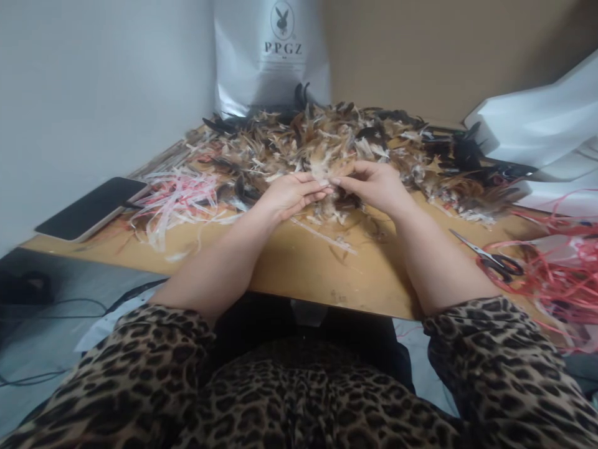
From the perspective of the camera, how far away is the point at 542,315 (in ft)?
0.919

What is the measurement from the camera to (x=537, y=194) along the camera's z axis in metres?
0.377

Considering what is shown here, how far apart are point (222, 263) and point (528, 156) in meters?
0.792

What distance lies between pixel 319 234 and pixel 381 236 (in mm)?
114

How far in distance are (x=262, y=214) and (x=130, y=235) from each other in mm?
232

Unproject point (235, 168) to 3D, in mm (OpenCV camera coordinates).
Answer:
(-130, -152, 410)

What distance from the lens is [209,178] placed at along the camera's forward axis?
0.400 m

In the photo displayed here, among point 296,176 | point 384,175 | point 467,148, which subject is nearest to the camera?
point 384,175

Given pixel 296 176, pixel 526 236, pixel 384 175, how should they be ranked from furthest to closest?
pixel 526 236
pixel 296 176
pixel 384 175

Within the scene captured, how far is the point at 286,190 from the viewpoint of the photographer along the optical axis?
11.10 inches

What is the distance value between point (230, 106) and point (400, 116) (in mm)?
487

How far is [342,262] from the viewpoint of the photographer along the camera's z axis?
317 mm

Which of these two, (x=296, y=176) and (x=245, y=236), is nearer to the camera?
(x=245, y=236)

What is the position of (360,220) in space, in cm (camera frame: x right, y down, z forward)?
(11.9, -1.0, 37.4)

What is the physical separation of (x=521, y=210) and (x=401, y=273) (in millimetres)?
334

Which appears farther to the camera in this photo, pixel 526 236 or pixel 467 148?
pixel 467 148

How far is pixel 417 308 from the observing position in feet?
0.924

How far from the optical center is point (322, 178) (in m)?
0.296

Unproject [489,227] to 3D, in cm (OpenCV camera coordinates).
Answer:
(38.4, 0.7, 37.7)

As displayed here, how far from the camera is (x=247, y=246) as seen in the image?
0.263 meters

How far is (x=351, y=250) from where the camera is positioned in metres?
0.333

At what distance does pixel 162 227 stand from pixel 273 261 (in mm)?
200
